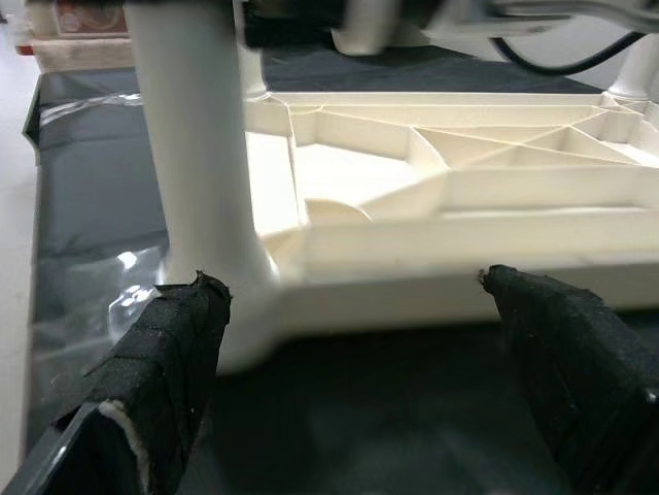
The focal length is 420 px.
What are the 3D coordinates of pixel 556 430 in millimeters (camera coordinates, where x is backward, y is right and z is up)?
(-75, 40, -32)

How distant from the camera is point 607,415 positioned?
6.4cm

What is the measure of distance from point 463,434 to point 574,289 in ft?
0.38

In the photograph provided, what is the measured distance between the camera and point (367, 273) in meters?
0.18

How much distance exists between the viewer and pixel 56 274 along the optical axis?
0.835 feet

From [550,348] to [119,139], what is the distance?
0.46 m

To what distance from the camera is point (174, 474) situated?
0.07 m

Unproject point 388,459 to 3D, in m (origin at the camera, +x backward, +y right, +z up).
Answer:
(-0.166, 0.022, -0.083)

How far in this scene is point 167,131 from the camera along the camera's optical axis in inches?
5.58

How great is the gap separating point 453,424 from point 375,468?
4.0 cm

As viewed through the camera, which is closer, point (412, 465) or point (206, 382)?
point (206, 382)

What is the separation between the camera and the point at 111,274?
256 mm

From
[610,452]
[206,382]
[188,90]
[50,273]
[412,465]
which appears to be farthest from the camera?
[50,273]

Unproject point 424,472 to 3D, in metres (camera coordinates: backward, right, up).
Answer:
(-0.161, 0.036, -0.086)

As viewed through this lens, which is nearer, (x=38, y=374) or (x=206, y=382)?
(x=206, y=382)

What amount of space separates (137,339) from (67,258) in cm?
24.2

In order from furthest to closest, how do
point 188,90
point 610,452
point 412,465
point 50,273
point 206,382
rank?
1. point 50,273
2. point 412,465
3. point 188,90
4. point 206,382
5. point 610,452

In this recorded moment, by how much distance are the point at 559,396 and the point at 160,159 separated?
141 millimetres

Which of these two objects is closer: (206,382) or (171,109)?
(206,382)

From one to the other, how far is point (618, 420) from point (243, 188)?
0.14 m

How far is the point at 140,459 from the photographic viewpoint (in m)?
0.06

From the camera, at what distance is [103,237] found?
0.949ft

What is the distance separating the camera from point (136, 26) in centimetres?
12.5
